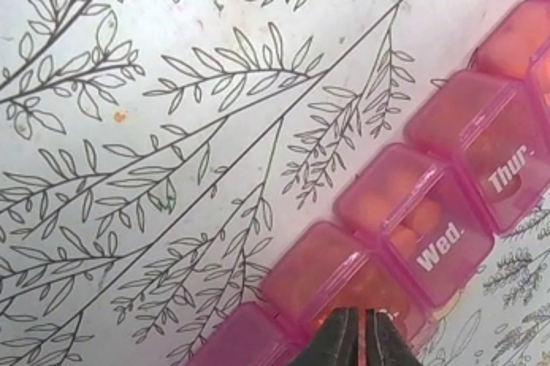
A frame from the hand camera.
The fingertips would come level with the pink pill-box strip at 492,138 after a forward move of 3.9 centimetres.
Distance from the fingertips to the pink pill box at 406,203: 3.1 centimetres.
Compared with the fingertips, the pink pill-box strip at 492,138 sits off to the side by 3.3 centimetres right.
